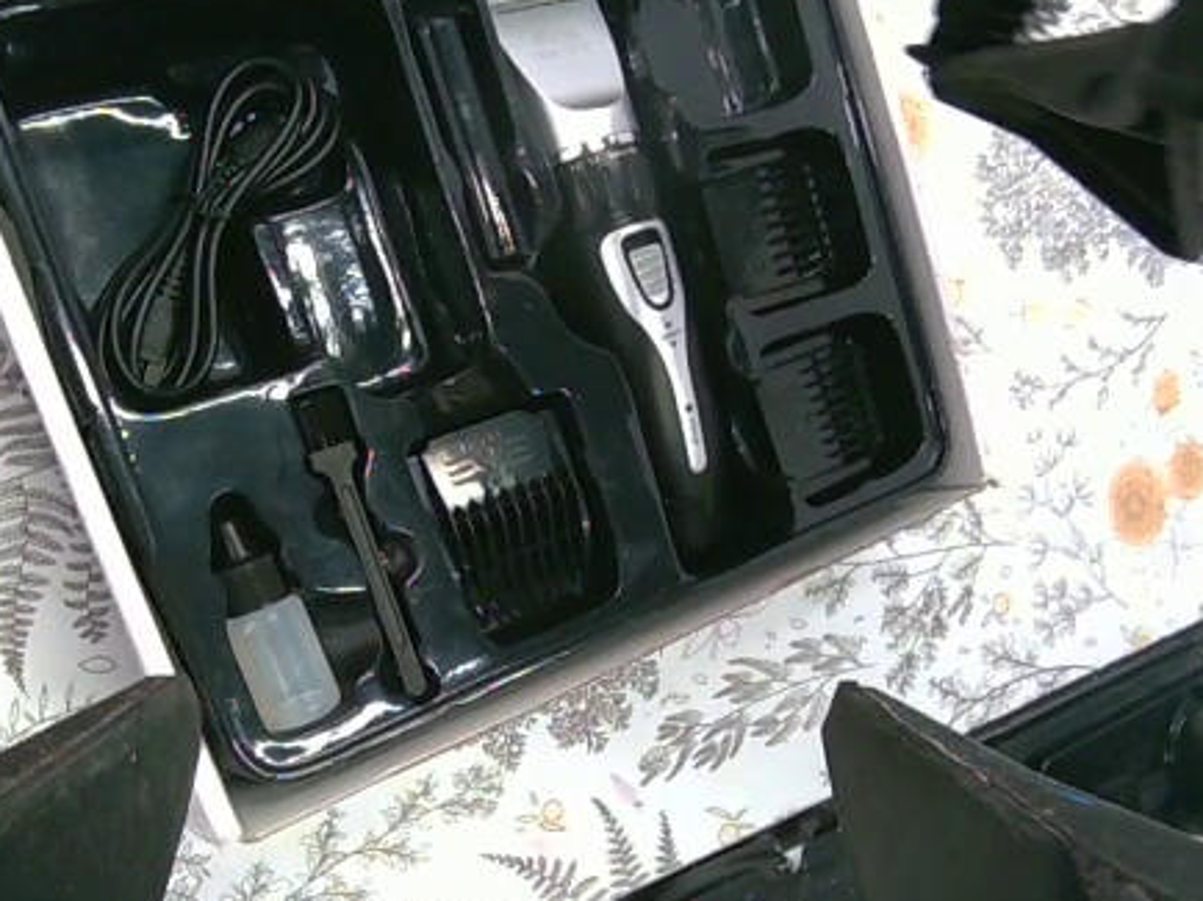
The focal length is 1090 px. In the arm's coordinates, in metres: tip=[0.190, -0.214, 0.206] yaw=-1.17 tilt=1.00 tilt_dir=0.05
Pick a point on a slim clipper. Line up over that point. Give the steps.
Slim clipper: pixel (608, 261)
Where the gripper would land: (261, 663)
Offset right in the picture ≈ 0.097 m
Offset up in the picture ≈ 0.113 m
Picture right, in the arm's axes = (cos(yaw), sin(yaw)) = (cos(-1.17), sin(-1.17)) = (0.390, -0.921)
Picture up, in the arm's axes = (-sin(yaw), cos(yaw)) = (0.921, 0.390)
Move = offset right * picture right + offset up * picture up = 0.097 * (0.390, -0.921) + 0.113 * (0.921, 0.390) = (0.142, -0.045) m
New position = tip + move = (0.190, -0.214) + (0.142, -0.045) = (0.332, -0.259) m
Length of the move = sqrt(0.142^2 + (-0.045)^2) = 0.149 m
Lined up to begin with (within 0.02 m)? 0.149 >= 0.02, so no
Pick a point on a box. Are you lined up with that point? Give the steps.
Box: pixel (306, 184)
Where the gripper would land: (261, 663)
Offset right in the picture ≈ 0.018 m
Offset up in the picture ≈ 0.134 m
Picture right, in the arm's axes = (cos(yaw), sin(yaw)) = (cos(-1.17), sin(-1.17)) = (0.390, -0.921)
Picture up, in the arm's axes = (-sin(yaw), cos(yaw)) = (0.921, 0.390)
Move = offset right * picture right + offset up * picture up = 0.018 * (0.390, -0.921) + 0.134 * (0.921, 0.390) = (0.130, 0.036) m
New position = tip + move = (0.190, -0.214) + (0.130, 0.036) = (0.320, -0.178) m
Length of the move = sqrt(0.130^2 + 0.036^2) = 0.135 m
Lined up (within 0.02 m)? 0.135 >= 0.02, so no
